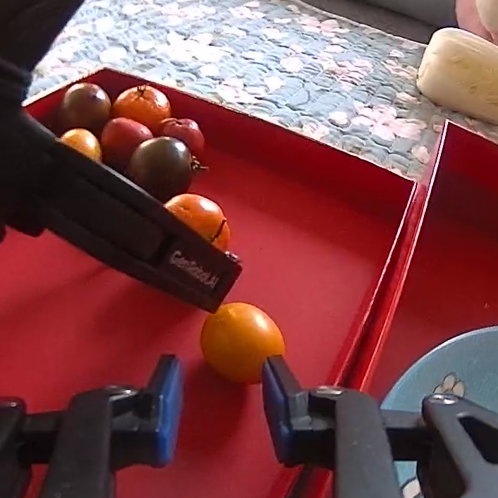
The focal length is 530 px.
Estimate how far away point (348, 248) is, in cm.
29.5
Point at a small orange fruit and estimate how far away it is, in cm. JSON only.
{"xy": [241, 336], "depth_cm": 20.2}
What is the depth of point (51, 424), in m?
0.09
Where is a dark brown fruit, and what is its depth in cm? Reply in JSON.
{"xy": [159, 167], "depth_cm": 29.0}
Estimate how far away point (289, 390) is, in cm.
11.3
